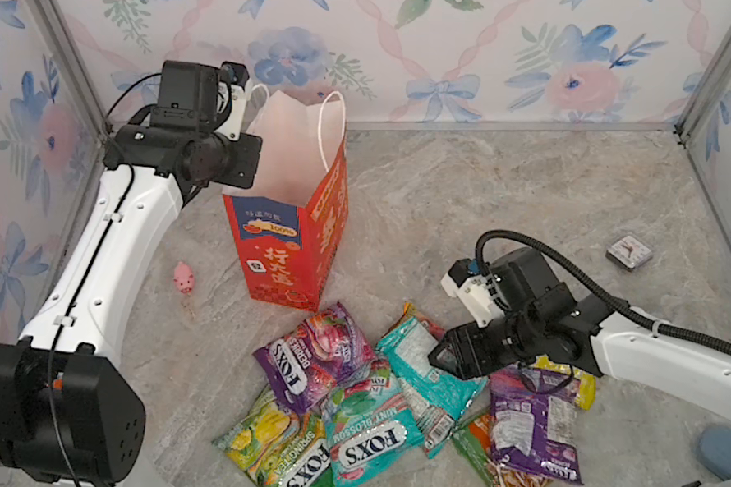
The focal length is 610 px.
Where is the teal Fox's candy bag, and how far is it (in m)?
(370, 429), 0.810 m
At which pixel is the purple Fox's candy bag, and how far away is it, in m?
(324, 353), 0.873 m
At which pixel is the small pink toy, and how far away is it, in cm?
(182, 277), 98.8 cm
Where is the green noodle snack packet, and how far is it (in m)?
(507, 485), 0.802 m
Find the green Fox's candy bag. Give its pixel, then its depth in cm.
(285, 448), 81.0 cm
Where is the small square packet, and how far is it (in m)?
(627, 250), 1.024 m
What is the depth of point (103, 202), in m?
0.530
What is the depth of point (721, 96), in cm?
116.9
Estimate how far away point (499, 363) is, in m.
0.778
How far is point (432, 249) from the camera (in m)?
1.053
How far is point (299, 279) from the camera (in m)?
0.907
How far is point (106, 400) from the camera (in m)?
0.439
